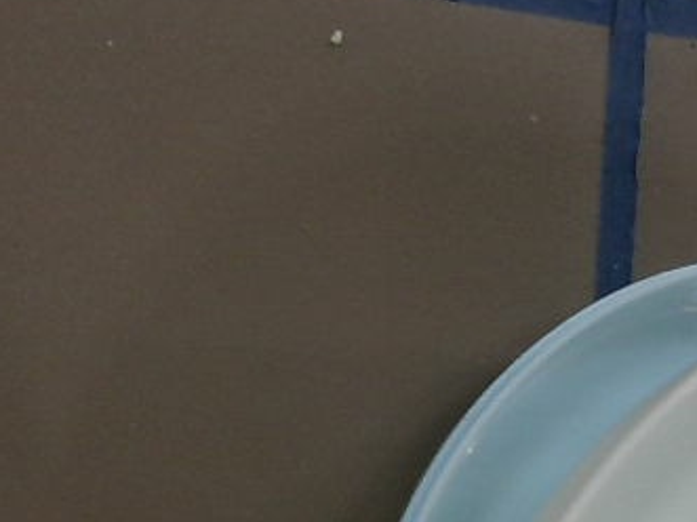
[INFO] the spot at (426, 76) camera depth: 23.4 cm.
[INFO] Euclidean the spot at (500, 150)–the spot at (377, 426): 7.1 cm.
[INFO] the spot at (377, 426) range from camera: 22.6 cm.
[INFO] camera-to-spot at (411, 121) distance: 23.3 cm.
